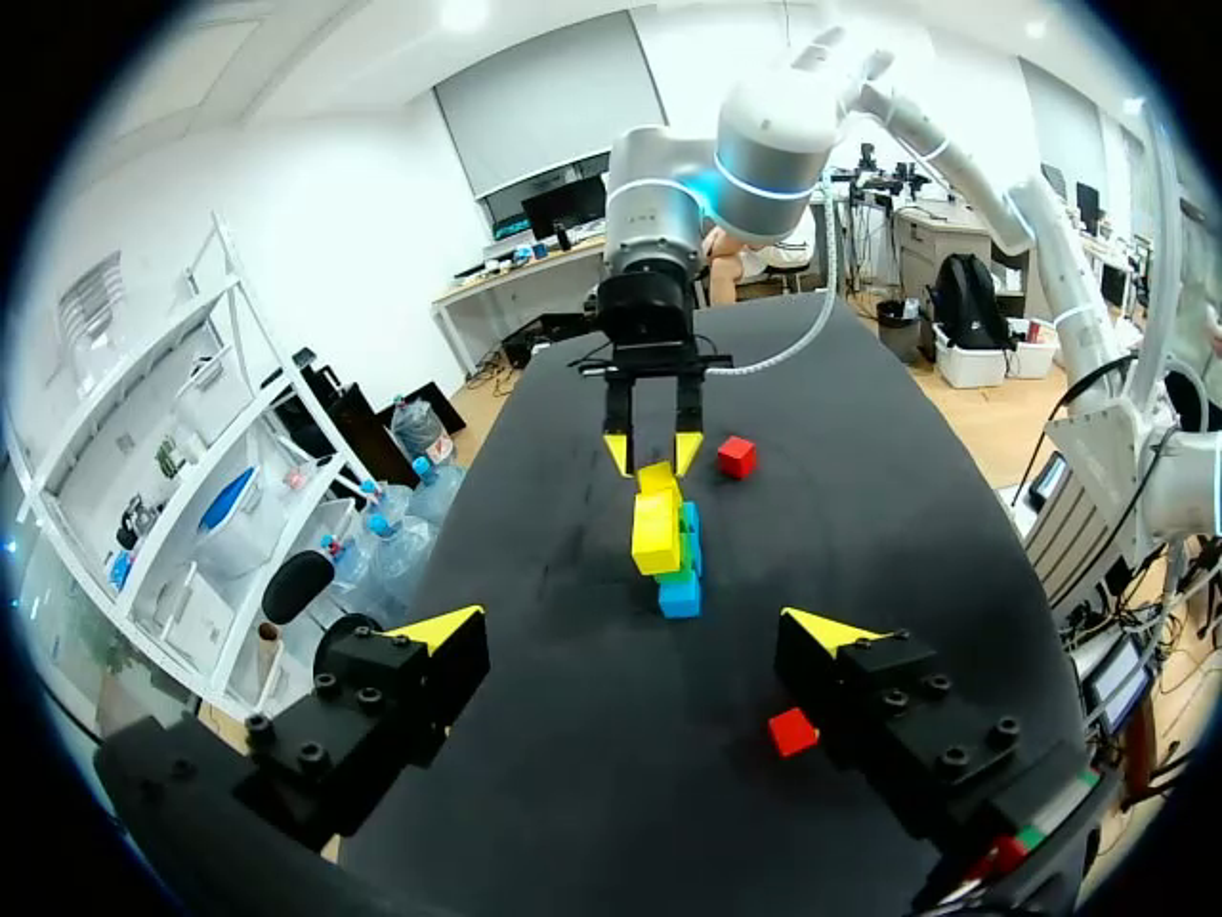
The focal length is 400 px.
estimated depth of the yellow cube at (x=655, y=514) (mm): 309
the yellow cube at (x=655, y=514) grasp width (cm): 3.4
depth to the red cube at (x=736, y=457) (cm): 41.7
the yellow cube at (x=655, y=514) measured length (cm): 6.6
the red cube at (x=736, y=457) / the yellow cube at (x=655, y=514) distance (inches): 5.9
